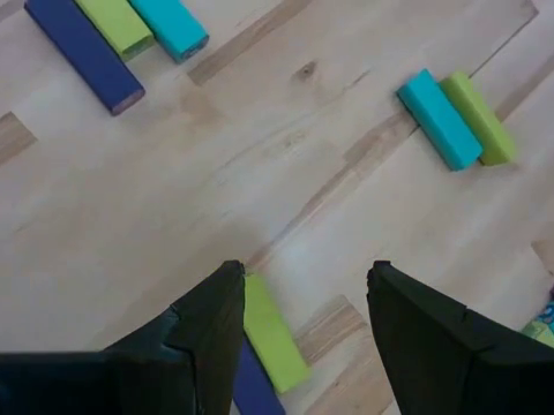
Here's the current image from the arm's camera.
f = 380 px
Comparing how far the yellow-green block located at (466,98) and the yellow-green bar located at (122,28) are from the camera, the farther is the yellow-green block.
